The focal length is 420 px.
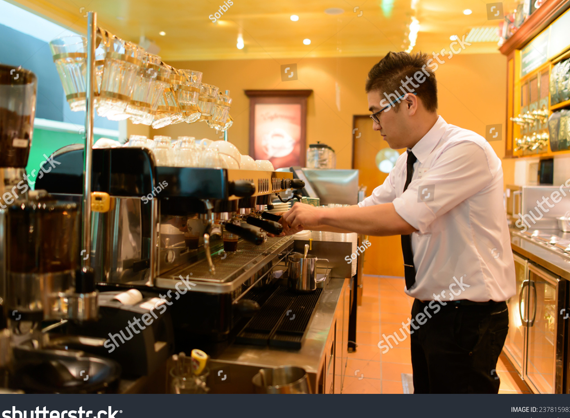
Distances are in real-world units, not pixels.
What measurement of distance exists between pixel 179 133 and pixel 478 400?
249 inches

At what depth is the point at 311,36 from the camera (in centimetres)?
563

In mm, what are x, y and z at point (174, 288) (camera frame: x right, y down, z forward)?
(-310, 223, 1174)

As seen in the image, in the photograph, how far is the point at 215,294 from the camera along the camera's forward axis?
115 cm

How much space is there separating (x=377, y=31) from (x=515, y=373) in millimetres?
4173

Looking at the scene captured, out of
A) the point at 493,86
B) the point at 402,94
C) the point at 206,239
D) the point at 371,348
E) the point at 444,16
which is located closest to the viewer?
the point at 206,239

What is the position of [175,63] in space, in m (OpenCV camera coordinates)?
(-1.75, -2.34, 6.71)

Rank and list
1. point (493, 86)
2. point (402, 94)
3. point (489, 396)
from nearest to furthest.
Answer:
point (489, 396)
point (402, 94)
point (493, 86)

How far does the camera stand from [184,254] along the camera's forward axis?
1.45m

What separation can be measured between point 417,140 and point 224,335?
1011 millimetres

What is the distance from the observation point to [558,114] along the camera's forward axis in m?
3.45

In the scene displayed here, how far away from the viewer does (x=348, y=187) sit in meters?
3.96

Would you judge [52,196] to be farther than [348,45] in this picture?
No

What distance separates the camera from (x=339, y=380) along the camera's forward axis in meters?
2.22

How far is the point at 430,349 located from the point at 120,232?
1.17 meters

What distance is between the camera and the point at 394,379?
9.81 ft

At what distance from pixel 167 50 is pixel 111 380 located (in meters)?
6.47

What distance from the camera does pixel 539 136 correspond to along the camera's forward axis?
3.79 m

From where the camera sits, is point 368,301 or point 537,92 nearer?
point 537,92

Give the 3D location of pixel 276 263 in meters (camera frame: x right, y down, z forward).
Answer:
(-0.04, 0.24, 1.85)

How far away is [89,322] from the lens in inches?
42.2

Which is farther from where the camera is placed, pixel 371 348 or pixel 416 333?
pixel 371 348

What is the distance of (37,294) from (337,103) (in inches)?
221
